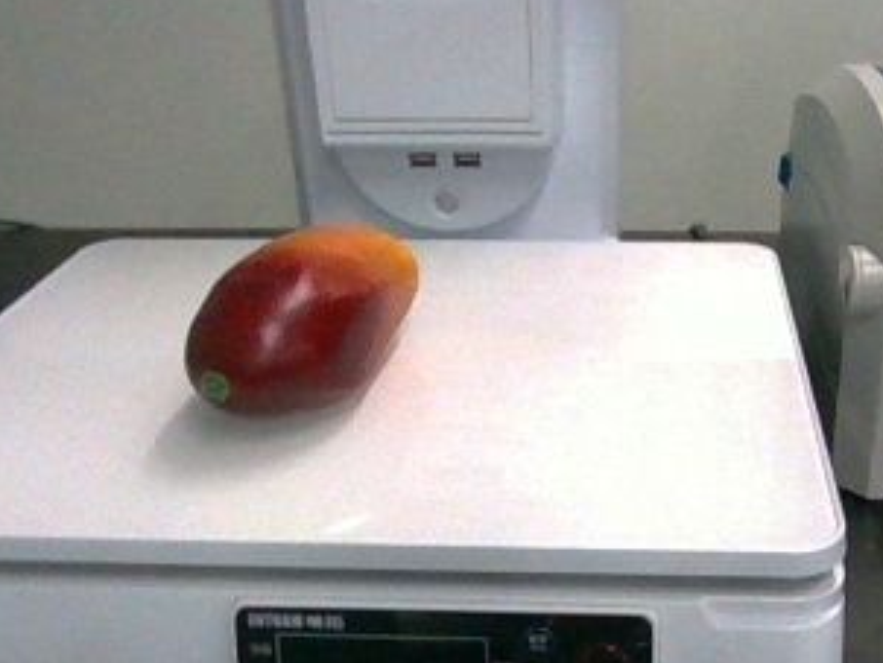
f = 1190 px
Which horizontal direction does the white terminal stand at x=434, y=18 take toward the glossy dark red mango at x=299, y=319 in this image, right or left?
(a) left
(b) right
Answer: (a)
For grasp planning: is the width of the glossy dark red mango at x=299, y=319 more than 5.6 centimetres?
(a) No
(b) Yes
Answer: (b)
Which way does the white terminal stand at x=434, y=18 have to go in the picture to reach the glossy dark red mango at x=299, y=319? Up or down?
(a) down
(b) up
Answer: (a)
